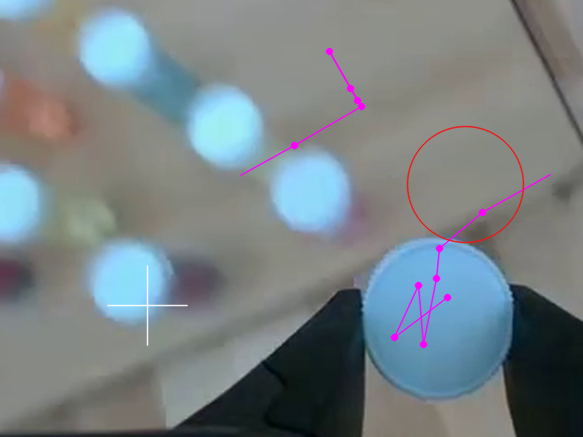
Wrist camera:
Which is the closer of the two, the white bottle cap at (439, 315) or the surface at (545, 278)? The white bottle cap at (439, 315).
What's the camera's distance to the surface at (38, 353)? 10.9 inches.
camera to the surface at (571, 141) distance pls 9.2 inches.
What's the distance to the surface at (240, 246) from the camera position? 10.3 inches.
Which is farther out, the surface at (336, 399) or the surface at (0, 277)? The surface at (0, 277).
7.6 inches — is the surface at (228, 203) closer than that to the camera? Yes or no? No.
